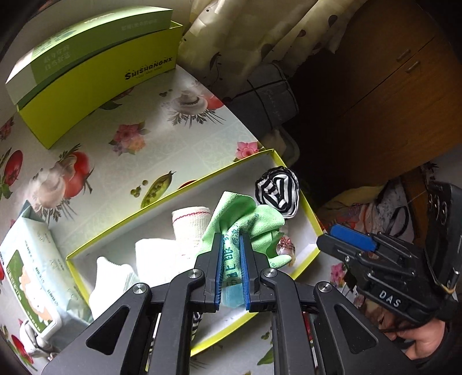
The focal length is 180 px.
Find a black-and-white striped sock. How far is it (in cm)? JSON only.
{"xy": [277, 191], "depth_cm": 21.0}
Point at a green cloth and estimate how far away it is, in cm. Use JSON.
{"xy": [254, 219], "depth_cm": 13.0}
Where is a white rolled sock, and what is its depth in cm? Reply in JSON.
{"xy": [188, 222], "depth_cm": 15.6}
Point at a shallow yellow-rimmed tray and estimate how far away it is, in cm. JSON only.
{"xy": [162, 217], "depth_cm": 18.8}
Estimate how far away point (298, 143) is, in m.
0.92
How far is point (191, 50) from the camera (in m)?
0.25
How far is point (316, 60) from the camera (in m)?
0.54
